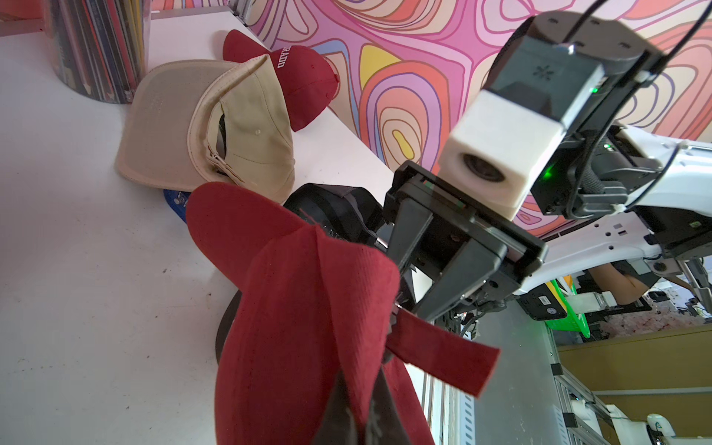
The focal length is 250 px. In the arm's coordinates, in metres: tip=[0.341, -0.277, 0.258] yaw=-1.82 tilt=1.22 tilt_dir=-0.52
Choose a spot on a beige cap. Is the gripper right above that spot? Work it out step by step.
Beige cap: pixel (189, 91)
Spot straight below the gripper: (212, 401)
Error right in the picture ≈ -0.145 m
Error up in the picture ≈ 0.305 m
Picture right, in the arm's axes = (cos(yaw), sin(yaw)) = (cos(-1.82), sin(-1.82)) = (-0.247, -0.969)
Picture up, in the arm's axes = (-sin(yaw), cos(yaw)) = (0.969, -0.247)
Move = error right · picture right + error up · picture up = -0.145 · (-0.247, -0.969) + 0.305 · (0.969, -0.247) = (0.331, 0.065) m
New position = tip + move = (0.341, -0.277) + (0.331, 0.065) = (0.672, -0.212) m
Length of the move = √(0.331² + 0.065²) = 0.337 m
Lined up (within 0.02 m)? 0.337 ≥ 0.02, so no
